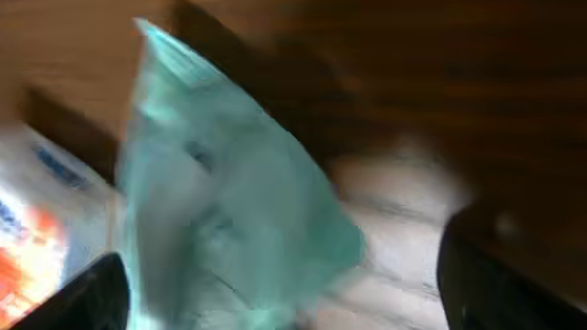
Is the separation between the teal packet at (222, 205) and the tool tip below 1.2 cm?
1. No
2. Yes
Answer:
1. No
